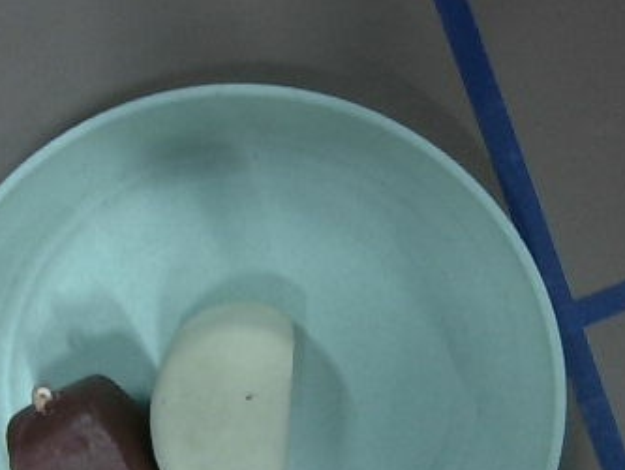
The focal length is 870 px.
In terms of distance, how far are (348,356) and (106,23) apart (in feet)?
0.434

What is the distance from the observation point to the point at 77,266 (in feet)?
0.908

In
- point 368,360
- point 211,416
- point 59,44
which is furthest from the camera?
point 368,360

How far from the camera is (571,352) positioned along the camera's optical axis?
0.975 feet

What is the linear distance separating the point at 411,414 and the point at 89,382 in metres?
0.108

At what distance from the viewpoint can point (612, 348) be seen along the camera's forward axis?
298 millimetres

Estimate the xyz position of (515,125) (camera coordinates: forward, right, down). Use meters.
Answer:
(0.283, 0.065, -0.035)

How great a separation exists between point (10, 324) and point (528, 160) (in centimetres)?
17.6

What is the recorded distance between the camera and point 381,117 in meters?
0.253

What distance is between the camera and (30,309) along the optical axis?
277 mm

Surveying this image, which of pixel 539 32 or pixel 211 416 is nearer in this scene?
pixel 211 416

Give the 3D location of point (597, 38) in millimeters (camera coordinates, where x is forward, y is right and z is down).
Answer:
(279, 90, -62)

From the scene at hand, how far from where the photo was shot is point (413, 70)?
10.92 inches

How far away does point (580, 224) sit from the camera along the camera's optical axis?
0.951 feet

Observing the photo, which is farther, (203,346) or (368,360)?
(368,360)

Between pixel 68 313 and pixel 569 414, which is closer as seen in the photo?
pixel 68 313

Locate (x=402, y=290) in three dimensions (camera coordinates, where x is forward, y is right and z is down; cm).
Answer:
(28.6, 2.9, 1.8)

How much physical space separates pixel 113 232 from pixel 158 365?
0.047 m

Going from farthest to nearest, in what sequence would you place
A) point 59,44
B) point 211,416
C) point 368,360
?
point 368,360
point 59,44
point 211,416

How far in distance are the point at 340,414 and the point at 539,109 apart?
0.119 meters

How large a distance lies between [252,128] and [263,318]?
0.190 feet

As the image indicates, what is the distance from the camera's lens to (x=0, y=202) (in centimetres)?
25.0

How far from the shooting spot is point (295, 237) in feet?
0.921
